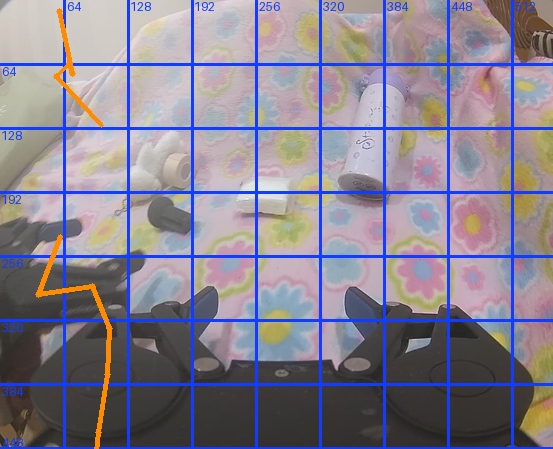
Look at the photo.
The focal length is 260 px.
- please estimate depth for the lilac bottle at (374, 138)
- 26.3 cm.
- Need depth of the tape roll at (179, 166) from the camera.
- 32.6 cm.
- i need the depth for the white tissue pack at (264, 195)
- 27.9 cm.
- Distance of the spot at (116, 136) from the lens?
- 38.6 cm.
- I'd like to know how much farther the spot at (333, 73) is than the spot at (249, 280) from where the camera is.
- 9.0 cm.
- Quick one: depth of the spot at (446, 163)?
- 27.0 cm.
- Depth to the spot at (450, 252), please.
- 22.2 cm.
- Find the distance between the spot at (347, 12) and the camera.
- 28.5 cm.
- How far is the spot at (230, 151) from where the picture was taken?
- 36.3 cm.
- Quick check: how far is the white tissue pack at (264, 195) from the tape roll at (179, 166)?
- 13.8 cm.
